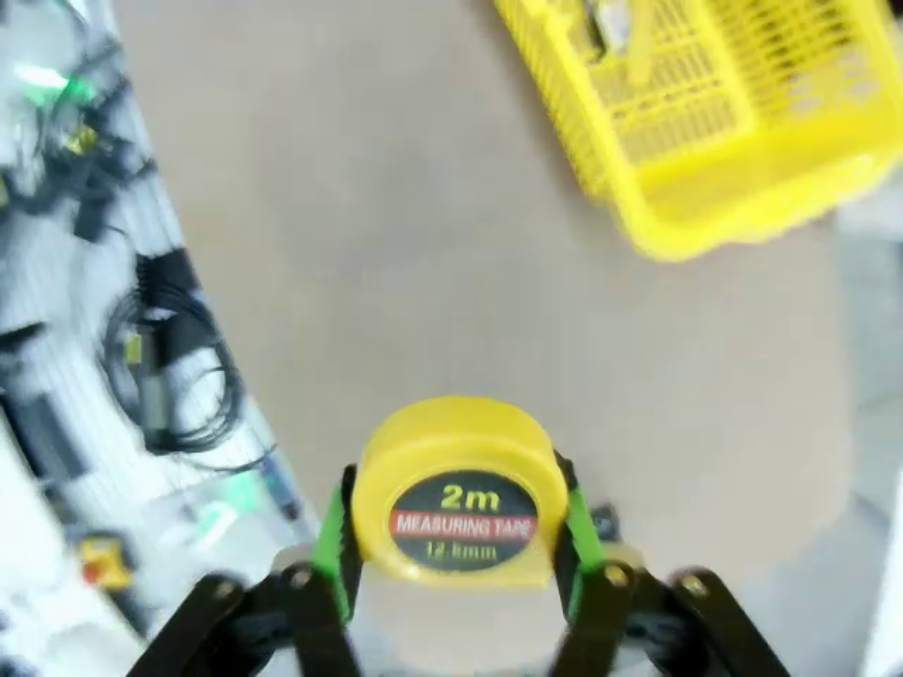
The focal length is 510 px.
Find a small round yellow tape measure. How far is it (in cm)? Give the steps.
Position in the image: (459, 499)
Edge pixels: (354, 490), (566, 490)
Apparent size = 566 - 354 = 212 px
Real size ≈ 5.0 cm
Depth = focal length · real size / apparent size = 510 · 5.0 / 212 = 12.0 cm
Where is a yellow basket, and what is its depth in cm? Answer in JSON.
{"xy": [764, 119], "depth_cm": 37.4}
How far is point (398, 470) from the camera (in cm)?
11.4
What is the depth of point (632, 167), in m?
0.407
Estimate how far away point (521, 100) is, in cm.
40.3
